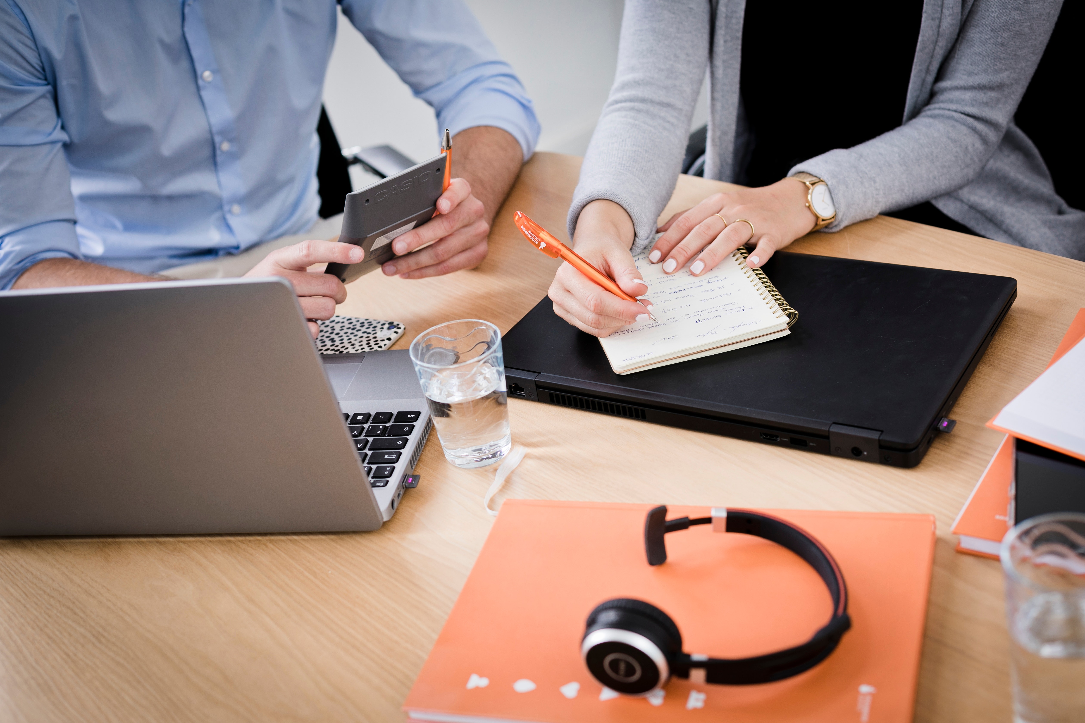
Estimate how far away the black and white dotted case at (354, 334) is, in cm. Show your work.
Opposite edges: (318, 335), (403, 331)
True span ≈ 10.8 cm
Span in the image = √((403 - 318)² + (335 - 331)²) = 85 px
Focal length ≈ 720 px
Depth = focal length · true span / span in the image = 720 · 10.8 / 85 = 91.5 cm
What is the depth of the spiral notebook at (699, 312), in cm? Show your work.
Opposite edges: (599, 341), (784, 299)
True span ≈ 19.1 cm
Span in the image = √((784 - 599)² + (341 - 299)²) = 190 px
Depth = focal length · true span / span in the image = 720 · 19.1 / 190 = 72.4 cm
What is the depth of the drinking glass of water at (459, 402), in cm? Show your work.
Opposite edges: (451, 321), (471, 467)
True span ≈ 13.7 cm
Span in the image = √((471 - 451)² + (467 - 321)²) = 147 px
Depth = focal length · true span / span in the image = 720 · 13.7 / 147 = 67.1 cm
